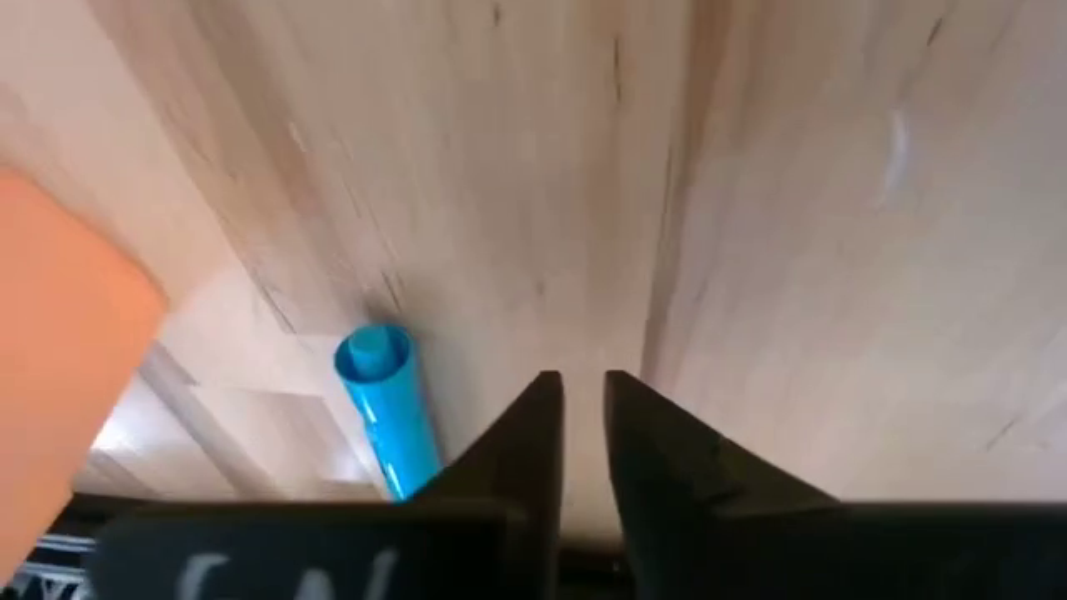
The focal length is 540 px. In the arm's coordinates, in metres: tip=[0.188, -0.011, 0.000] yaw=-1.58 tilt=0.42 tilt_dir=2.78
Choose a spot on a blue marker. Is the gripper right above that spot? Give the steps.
Blue marker: at (387, 409)
Going straight down, the gripper lands at: (596, 320)
Error right in the image ≈ -0.048 m
Error up in the image ≈ -0.018 m
Image right, in the arm's axes = (cos(yaw), sin(yaw)) = (cos(-1.58), sin(-1.58)) = (-0.009, -1.000)
Image up, in the arm's axes = (-sin(yaw), cos(yaw)) = (1.000, -0.009)
Move = error right · image right + error up · image up = -0.048 · (-0.009, -1.000) + (-0.018) · (1.000, -0.009) = (-0.018, 0.048) m
Goal = tip + move = (0.188, -0.011) + (-0.018, 0.048) = (0.170, 0.037) m
Length of the move = √((-0.018)² + 0.048²) = 0.051 m
Lined up (within 0.02 m)? 0.051 ≥ 0.02, so no
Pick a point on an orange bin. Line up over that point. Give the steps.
Orange bin: at (59, 352)
Going straight down, the gripper lands at: (596, 320)
Error right in the image ≈ -0.114 m
Error up in the image ≈ 0.002 m
Image right, in the arm's axes = (cos(yaw), sin(yaw)) = (cos(-1.58), sin(-1.58)) = (-0.009, -1.000)
Image up, in the arm's axes = (-sin(yaw), cos(yaw)) = (1.000, -0.009)
Move = error right · image right + error up · image up = -0.114 · (-0.009, -1.000) + 0.002 · (1.000, -0.009) = (0.003, 0.114) m
Goal = tip + move = (0.188, -0.011) + (0.003, 0.114) = (0.191, 0.103) m
Length of the move = √(0.003² + 0.114²) = 0.114 m
Lined up before moving (within 0.02 m)? 0.114 ≥ 0.02, so no
